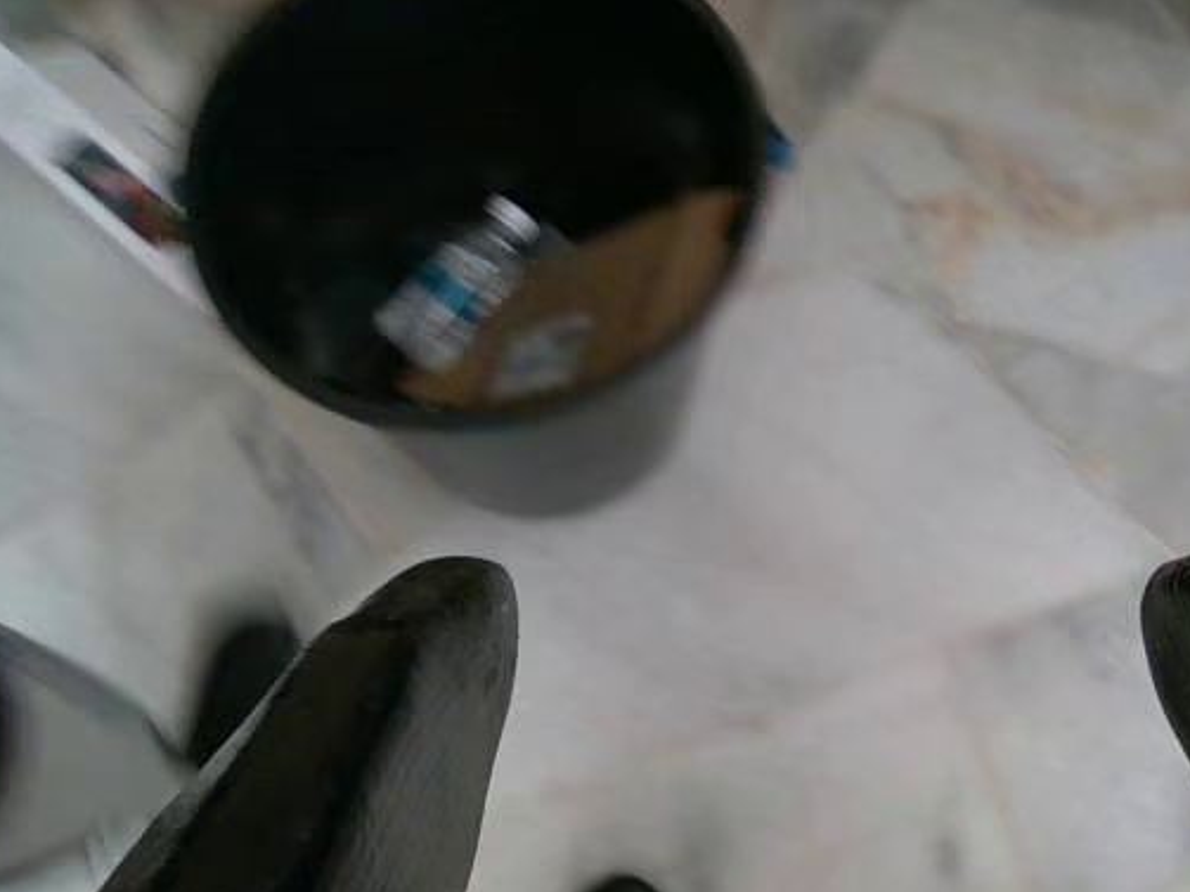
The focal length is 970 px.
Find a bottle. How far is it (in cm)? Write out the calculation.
Location: (441, 306)
Edge pixels: (404, 351), (532, 217)
Span in pixels = √((532 - 404)² + (351 - 217)²) = 185 px
Real span ≈ 13.3 cm
Distance = focal length × real span / span in pixels = 970 × 13.3 / 185 = 69.7 cm
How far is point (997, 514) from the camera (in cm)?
71.5
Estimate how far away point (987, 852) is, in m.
0.667
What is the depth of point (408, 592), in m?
0.086
